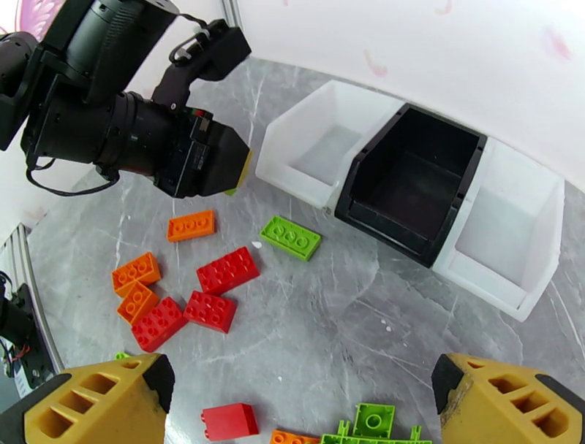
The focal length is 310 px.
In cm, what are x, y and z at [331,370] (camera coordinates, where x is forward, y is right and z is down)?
(26.4, 3.0, 13.8)

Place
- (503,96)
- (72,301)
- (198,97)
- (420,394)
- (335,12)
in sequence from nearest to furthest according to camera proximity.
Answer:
(420,394) → (72,301) → (503,96) → (335,12) → (198,97)

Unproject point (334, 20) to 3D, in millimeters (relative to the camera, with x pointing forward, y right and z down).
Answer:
(512, 70, -411)

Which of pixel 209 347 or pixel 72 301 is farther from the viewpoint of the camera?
pixel 72 301

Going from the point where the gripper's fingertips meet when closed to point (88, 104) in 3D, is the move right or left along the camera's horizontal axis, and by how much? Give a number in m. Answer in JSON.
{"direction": "left", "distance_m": 0.126}

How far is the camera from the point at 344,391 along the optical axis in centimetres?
24.9

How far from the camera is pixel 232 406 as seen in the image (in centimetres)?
22.3

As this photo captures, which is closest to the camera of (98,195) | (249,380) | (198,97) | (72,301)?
(249,380)

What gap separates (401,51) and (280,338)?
20.09 inches

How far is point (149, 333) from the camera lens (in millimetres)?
279

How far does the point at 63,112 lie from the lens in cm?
12.5

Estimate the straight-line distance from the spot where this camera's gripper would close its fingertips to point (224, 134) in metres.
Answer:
0.189

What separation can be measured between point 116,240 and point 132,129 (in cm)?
28.3

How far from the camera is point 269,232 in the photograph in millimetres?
357

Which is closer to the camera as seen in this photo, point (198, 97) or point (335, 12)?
point (335, 12)

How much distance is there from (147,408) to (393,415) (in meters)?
0.238

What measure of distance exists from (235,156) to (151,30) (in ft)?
0.444

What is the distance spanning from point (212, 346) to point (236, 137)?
20.7 centimetres

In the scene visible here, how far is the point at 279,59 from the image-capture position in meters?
0.691

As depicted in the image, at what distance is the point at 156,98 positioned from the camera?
8.46 inches

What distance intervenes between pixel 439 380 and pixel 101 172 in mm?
233

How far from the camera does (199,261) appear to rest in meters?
0.355

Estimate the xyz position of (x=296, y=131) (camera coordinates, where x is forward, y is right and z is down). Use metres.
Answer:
(0.402, -0.005, -0.125)

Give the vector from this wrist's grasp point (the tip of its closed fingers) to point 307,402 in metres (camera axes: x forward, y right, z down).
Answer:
(0.158, 0.005, 0.115)

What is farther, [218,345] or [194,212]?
[194,212]

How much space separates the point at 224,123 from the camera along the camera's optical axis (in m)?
0.526

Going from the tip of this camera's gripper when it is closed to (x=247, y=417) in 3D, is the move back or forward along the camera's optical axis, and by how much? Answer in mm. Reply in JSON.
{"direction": "forward", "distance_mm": 131}
